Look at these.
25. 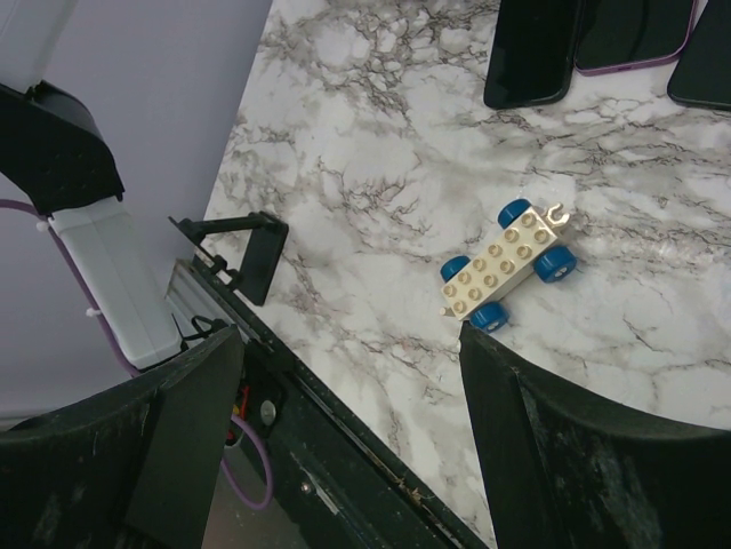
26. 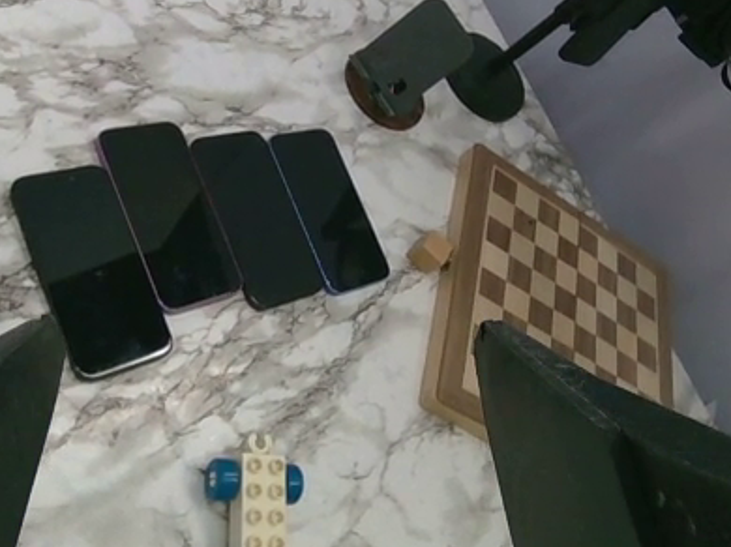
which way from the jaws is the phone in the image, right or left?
left
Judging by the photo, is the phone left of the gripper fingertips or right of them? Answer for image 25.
right
